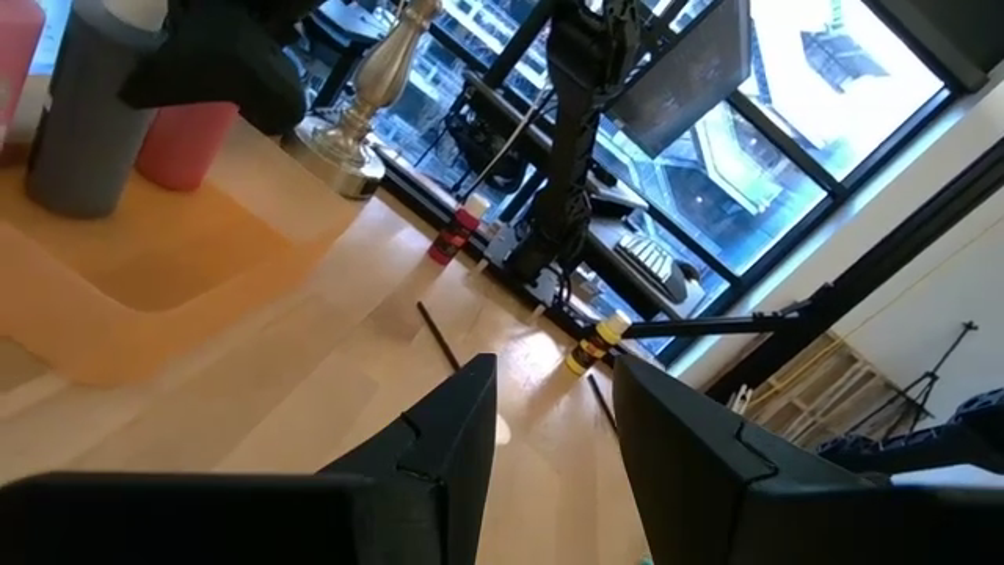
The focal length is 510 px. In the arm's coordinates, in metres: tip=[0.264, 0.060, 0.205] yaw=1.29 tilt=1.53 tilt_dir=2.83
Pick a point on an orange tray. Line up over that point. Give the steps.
Orange tray: pixel (127, 283)
Where the gripper would land: below the picture
Offset right in the picture ~ -0.162 m
Offset up in the picture ~ 0.208 m
Picture right, in the arm's axes = (cos(yaw), sin(yaw)) = (cos(1.29), sin(1.29)) = (0.277, 0.961)
Picture up, in the arm's axes = (-sin(yaw), cos(yaw)) = (-0.961, 0.277)
Move = offset right * picture right + offset up * picture up = -0.162 * (0.277, 0.961) + 0.208 * (-0.961, 0.277) = (-0.245, -0.098) m
Target = tip + move = (0.264, 0.060) + (-0.245, -0.098) = (0.019, -0.038) m
Length of the move = sqrt((-0.245)**2 + (-0.098)**2) = 0.264 m
Already lined up (within 0.02 m)? 0.264 >= 0.02, so no
